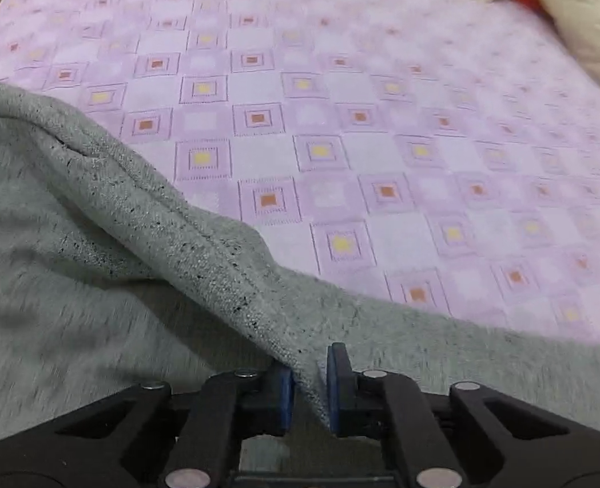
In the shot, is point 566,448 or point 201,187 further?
point 201,187

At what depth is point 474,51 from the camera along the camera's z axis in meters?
0.461

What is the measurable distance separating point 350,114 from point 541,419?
0.954 feet

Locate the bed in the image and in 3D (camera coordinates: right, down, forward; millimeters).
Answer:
(368, 121), at (54, -99, 328)

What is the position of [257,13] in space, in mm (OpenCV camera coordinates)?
(-47, -244, 403)

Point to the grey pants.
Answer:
(24,293)

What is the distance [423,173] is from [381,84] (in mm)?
110

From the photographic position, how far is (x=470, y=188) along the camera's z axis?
310 millimetres

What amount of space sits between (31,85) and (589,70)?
79.0 centimetres

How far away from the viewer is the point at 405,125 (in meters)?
0.336

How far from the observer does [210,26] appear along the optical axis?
1.224 ft

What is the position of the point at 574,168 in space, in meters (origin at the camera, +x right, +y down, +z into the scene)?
(0.283, -0.080, 0.369)

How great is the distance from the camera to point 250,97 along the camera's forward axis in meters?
0.320

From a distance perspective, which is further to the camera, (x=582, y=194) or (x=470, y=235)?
(x=582, y=194)

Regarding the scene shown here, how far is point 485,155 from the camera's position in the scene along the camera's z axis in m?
0.338

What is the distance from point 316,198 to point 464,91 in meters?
0.235

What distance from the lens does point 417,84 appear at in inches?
14.88

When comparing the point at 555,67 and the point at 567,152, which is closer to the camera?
the point at 567,152

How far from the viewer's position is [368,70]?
37.2cm
